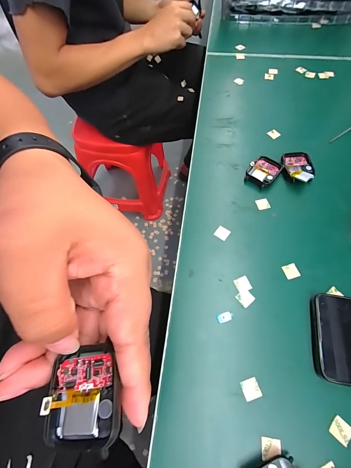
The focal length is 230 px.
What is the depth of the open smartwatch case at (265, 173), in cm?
30.8
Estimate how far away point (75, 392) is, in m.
0.107
